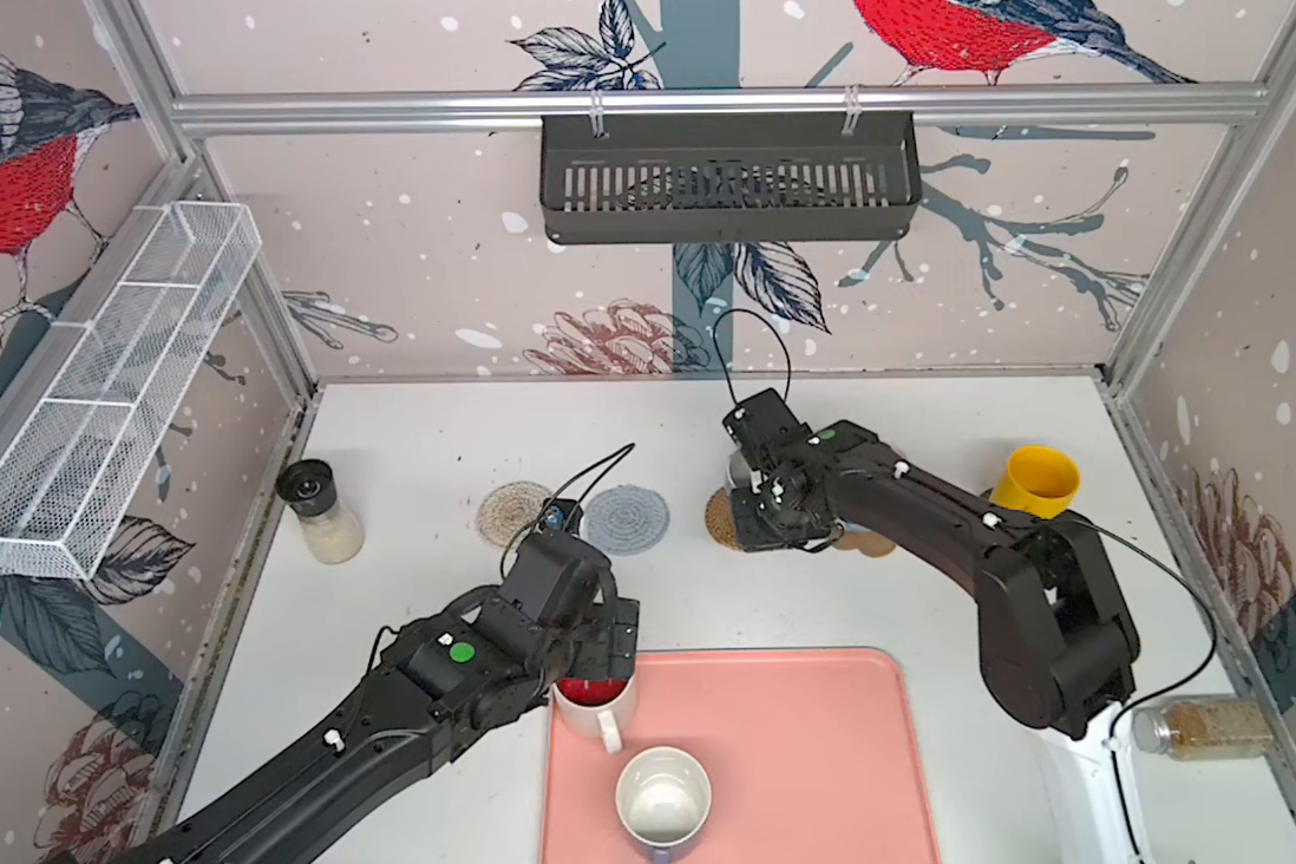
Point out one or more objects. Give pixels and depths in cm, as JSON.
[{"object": "white wire mesh basket", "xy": [197, 254], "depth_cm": 93.8}, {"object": "white mug purple handle", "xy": [662, 798], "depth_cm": 84.6}, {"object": "black hanging basket", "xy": [724, 181], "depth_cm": 107.3}, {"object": "clear jar with grains", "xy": [1215, 727], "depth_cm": 85.0}, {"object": "black-lid spice jar", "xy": [307, 488], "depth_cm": 97.4}]
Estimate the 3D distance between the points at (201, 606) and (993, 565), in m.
0.912
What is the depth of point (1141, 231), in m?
1.093
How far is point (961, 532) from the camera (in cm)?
61.4
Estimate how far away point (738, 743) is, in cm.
88.4
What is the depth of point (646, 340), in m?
1.237
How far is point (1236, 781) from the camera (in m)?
0.869
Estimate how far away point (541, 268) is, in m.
1.146
